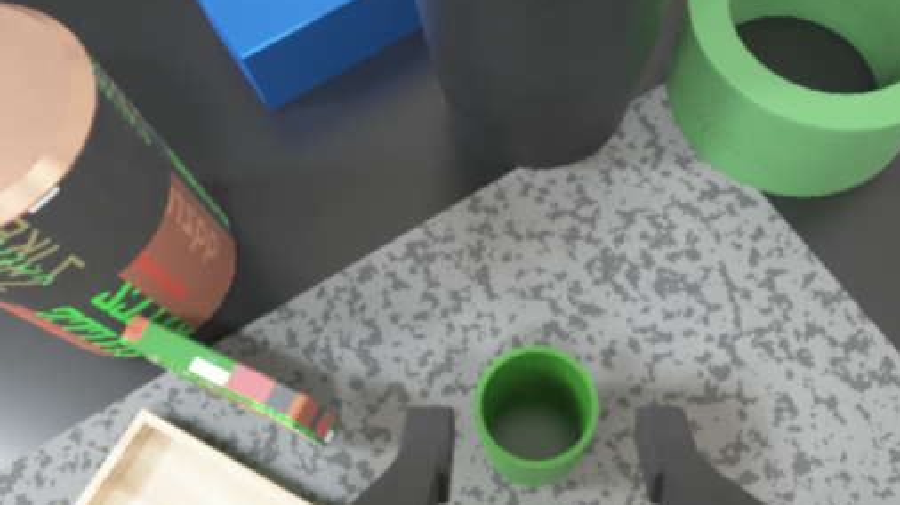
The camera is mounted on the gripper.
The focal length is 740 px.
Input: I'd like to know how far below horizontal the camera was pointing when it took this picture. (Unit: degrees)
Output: 66
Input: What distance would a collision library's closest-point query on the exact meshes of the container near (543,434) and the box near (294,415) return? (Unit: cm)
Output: 5
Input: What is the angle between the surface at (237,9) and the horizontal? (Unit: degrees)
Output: 0
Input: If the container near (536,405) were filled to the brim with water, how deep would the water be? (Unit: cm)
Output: 5
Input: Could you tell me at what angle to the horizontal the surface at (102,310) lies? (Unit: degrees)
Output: 90
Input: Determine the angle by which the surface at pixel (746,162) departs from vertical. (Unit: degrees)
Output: 0
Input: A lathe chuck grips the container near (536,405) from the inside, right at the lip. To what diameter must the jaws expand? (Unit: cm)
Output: 3
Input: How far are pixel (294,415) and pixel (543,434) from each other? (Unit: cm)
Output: 9
